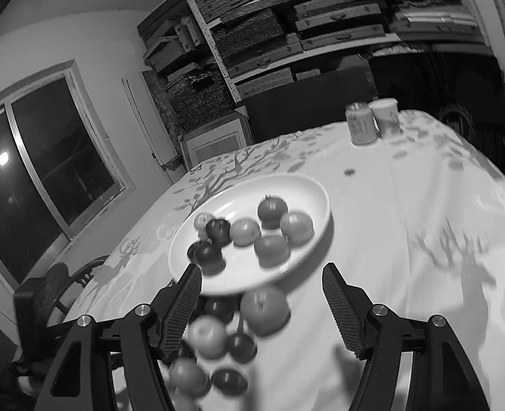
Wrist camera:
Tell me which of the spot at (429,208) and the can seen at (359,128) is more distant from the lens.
the can seen at (359,128)
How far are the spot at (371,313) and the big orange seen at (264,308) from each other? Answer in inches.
around 5.2 inches
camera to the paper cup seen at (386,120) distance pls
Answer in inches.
around 15.7 inches
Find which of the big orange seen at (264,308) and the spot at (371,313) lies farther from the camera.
the big orange seen at (264,308)
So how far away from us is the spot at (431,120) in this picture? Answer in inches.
around 15.3 inches
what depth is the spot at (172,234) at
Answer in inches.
around 17.9 inches
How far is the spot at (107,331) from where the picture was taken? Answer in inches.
around 2.5 inches
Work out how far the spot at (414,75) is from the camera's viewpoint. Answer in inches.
around 31.3 inches
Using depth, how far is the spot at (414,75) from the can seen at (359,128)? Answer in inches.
around 36.4 inches
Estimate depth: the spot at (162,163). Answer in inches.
around 64.5 inches
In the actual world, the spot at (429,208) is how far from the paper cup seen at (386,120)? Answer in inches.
around 11.0 inches
